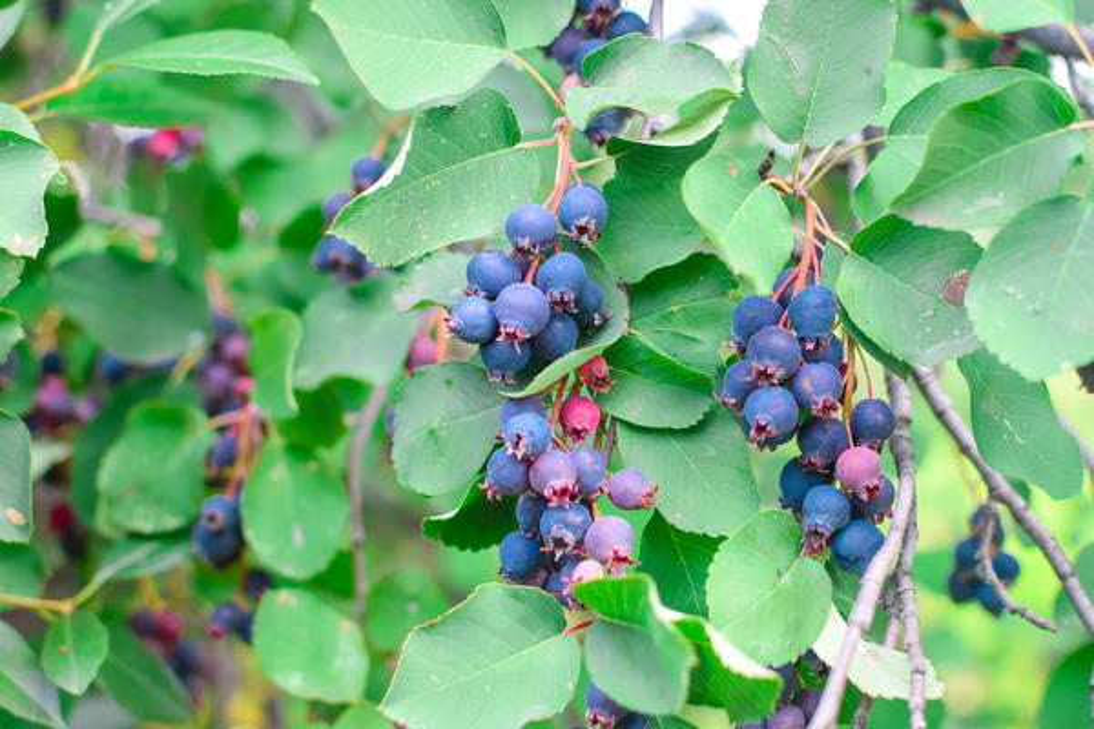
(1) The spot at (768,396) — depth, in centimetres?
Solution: Depth: 28 centimetres.
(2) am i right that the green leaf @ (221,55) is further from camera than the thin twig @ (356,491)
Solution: nope
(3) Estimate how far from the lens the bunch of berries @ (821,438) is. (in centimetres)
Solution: The camera is 29 centimetres from the bunch of berries @ (821,438).
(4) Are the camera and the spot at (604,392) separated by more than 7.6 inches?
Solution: yep
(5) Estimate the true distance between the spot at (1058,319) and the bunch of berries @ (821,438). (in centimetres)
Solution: Roughly 5 centimetres.
